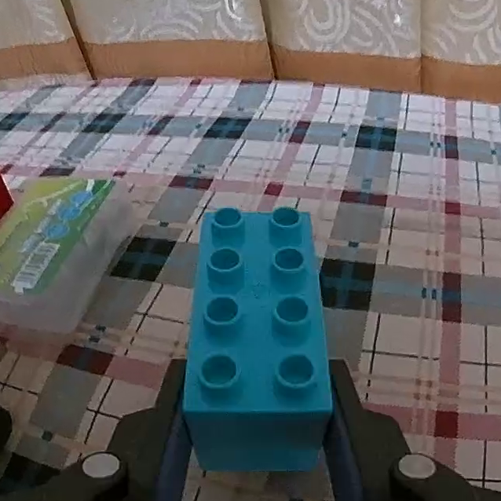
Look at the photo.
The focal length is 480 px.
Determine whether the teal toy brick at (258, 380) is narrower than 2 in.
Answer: yes
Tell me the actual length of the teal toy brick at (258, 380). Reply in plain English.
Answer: End to end, the teal toy brick at (258, 380) spans about 2.7 in.
